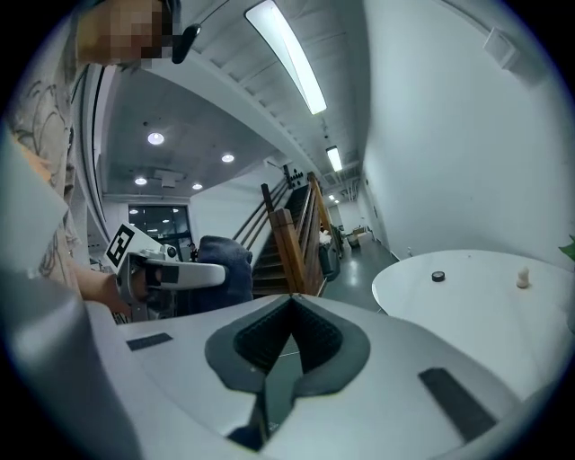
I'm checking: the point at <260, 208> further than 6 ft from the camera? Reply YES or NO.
YES

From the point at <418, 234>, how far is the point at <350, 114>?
The distance separating the point at <418, 234> and the point at <350, 114> is roughly 6.5 ft.

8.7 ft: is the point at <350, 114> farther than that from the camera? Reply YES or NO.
NO

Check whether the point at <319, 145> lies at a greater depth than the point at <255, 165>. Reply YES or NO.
NO

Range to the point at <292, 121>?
The camera's distance to the point at <292, 121> comes out to 5.6 ft.

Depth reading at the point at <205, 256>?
Seen from the camera, the point at <205, 256> lies at a depth of 0.5 ft.

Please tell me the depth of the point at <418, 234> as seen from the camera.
The camera depth at the point at <418, 234> is 3.7 ft.

